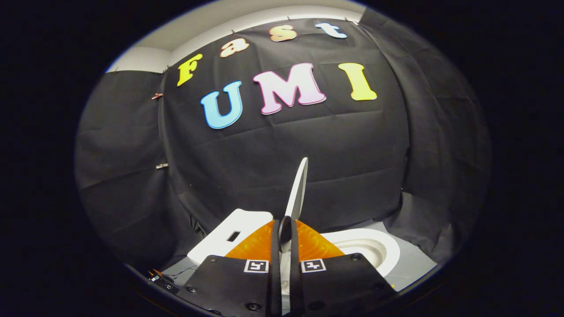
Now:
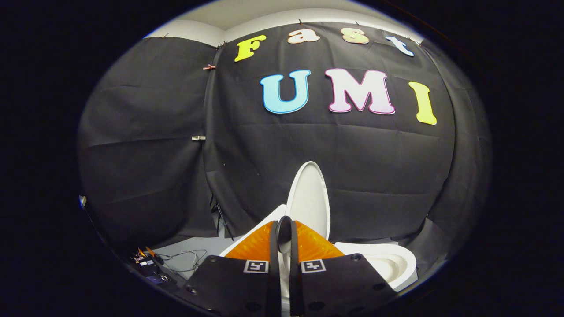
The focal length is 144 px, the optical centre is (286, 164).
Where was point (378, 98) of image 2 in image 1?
[306, 90]
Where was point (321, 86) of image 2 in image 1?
[252, 93]
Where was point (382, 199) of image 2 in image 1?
[340, 184]
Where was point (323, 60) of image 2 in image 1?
[251, 67]
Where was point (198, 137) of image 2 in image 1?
[161, 165]
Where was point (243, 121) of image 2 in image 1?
[193, 141]
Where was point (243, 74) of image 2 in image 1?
[186, 97]
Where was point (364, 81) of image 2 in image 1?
[290, 77]
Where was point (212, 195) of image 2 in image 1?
[189, 215]
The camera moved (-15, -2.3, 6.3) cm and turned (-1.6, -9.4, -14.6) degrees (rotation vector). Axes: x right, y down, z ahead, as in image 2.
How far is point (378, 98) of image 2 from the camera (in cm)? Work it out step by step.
In image 1: (306, 90)
Lens distortion: too large to triangulate
Estimated depth ≈ 56.9 cm
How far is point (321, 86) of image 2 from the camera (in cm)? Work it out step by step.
In image 1: (252, 93)
Lens distortion: too large to triangulate
Estimated depth ≈ 66.8 cm
